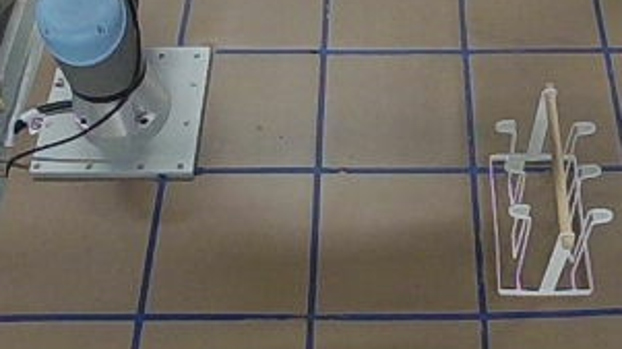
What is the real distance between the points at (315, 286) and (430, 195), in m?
0.225
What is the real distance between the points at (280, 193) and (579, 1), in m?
0.640
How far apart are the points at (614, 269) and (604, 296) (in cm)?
4.6
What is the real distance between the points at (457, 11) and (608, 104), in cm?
31.4
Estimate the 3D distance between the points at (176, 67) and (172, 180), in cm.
21.6
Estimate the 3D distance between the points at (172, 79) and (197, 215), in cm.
25.1
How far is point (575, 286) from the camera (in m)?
1.080
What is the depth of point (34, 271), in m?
1.097
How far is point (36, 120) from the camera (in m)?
1.218
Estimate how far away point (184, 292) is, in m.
1.086
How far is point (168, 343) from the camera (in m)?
1.048
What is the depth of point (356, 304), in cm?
107.4
